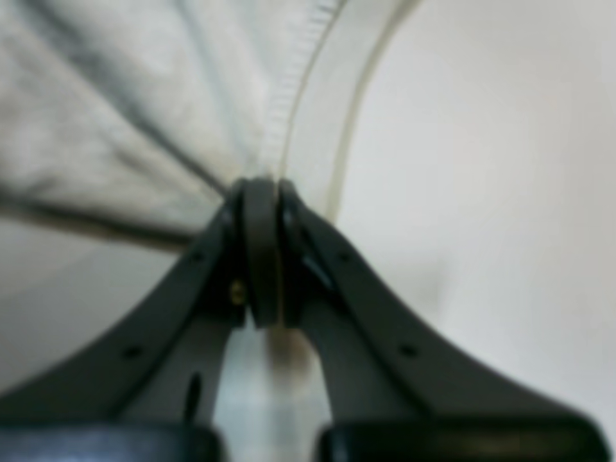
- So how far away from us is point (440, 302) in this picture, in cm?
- 12.4 cm
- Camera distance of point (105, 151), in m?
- 0.115 m
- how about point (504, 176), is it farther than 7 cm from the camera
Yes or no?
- yes
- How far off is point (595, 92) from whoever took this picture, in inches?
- 5.2 in
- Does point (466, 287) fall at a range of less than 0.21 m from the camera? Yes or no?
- yes
